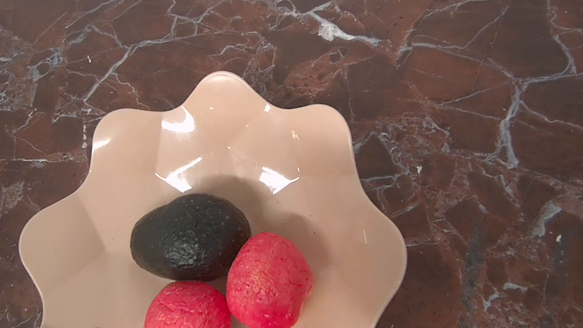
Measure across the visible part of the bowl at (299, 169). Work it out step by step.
Actual span ~ 25.3 cm
Edge pixels: (21, 257), (403, 273)
Apparent span = sqrt((403 - 21)**2 + (273 - 257)**2) = 382 px
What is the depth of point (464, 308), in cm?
24.0
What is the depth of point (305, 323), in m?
0.231
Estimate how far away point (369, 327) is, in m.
0.198
